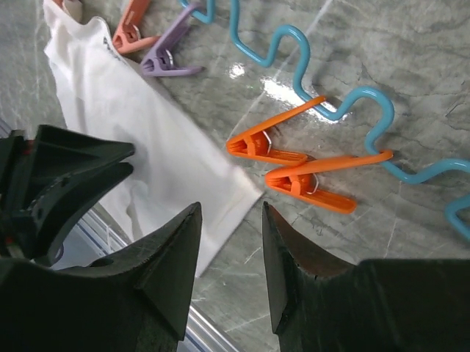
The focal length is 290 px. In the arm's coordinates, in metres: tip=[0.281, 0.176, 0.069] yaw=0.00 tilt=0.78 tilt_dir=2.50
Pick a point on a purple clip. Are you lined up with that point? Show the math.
Purple clip: pixel (157, 64)
Where the gripper would land if lowered straight down: (278, 178)
Offset right in the picture ~ -0.104 m
Offset up in the picture ~ 0.064 m
Picture right, in the arm's axes = (cos(yaw), sin(yaw)) = (cos(0.00), sin(0.00)) = (1.000, 0.000)
Picture up, in the arm's axes = (-sin(yaw), cos(yaw)) = (0.000, 1.000)
Move = offset right * picture right + offset up * picture up = -0.104 * (1.000, 0.000) + 0.064 * (0.000, 1.000) = (-0.104, 0.064) m
Goal = tip + move = (0.281, 0.176) + (-0.104, 0.064) = (0.177, 0.240) m
Length of the move = sqrt((-0.104)**2 + 0.064**2) = 0.122 m
Lined up (within 0.02 m)? 0.122 >= 0.02, so no
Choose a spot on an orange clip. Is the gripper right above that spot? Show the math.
Orange clip: pixel (252, 144)
Where the gripper would land if lowered straight down: (278, 178)
Offset right in the picture ~ -0.019 m
Offset up in the picture ~ 0.019 m
Picture right, in the arm's axes = (cos(yaw), sin(yaw)) = (cos(0.00), sin(0.00)) = (1.000, 0.000)
Picture up, in the arm's axes = (-sin(yaw), cos(yaw)) = (0.000, 1.000)
Move = offset right * picture right + offset up * picture up = -0.019 * (1.000, 0.000) + 0.019 * (0.000, 1.000) = (-0.019, 0.019) m
Goal = tip + move = (0.281, 0.176) + (-0.019, 0.019) = (0.262, 0.195) m
Length of the move = sqrt((-0.019)**2 + 0.019**2) = 0.027 m
Lined up (within 0.02 m)? 0.027 >= 0.02, so no
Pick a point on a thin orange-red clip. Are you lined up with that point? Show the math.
Thin orange-red clip: pixel (128, 42)
Where the gripper would land if lowered straight down: (278, 178)
Offset right in the picture ~ -0.137 m
Offset up in the picture ~ 0.079 m
Picture right, in the arm's axes = (cos(yaw), sin(yaw)) = (cos(0.00), sin(0.00)) = (1.000, 0.000)
Picture up, in the arm's axes = (-sin(yaw), cos(yaw)) = (0.000, 1.000)
Move = offset right * picture right + offset up * picture up = -0.137 * (1.000, 0.000) + 0.079 * (0.000, 1.000) = (-0.137, 0.079) m
Goal = tip + move = (0.281, 0.176) + (-0.137, 0.079) = (0.144, 0.255) m
Length of the move = sqrt((-0.137)**2 + 0.079**2) = 0.158 m
Lined up (within 0.02 m)? 0.158 >= 0.02, so no
